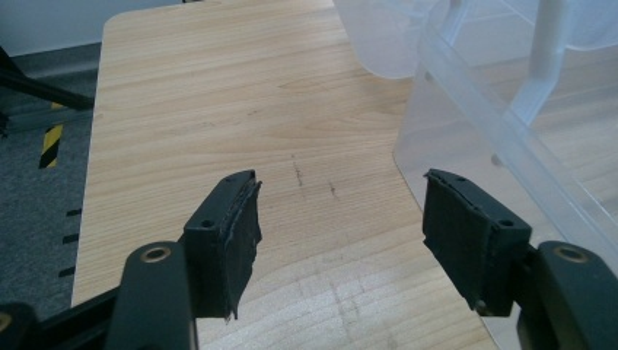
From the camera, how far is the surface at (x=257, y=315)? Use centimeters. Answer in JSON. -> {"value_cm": 17.8}
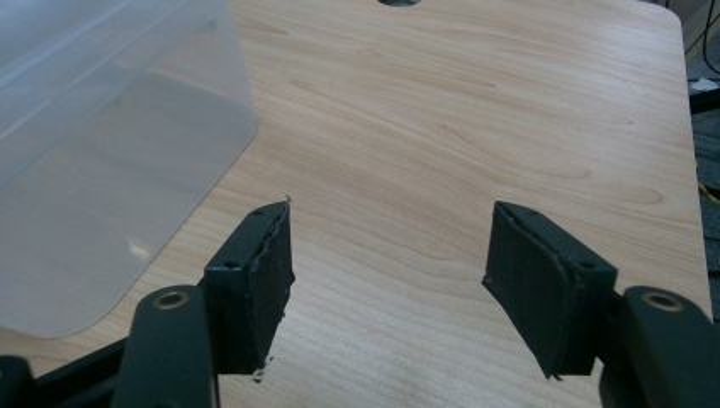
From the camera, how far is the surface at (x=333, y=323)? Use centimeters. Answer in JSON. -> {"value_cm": 17.9}
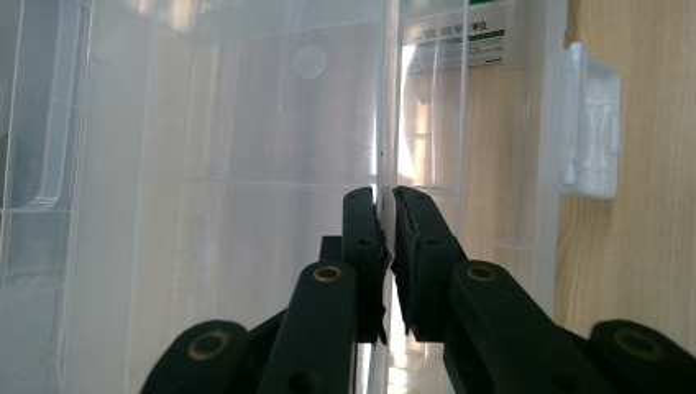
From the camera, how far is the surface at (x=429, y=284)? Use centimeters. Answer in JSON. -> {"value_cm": 7.9}
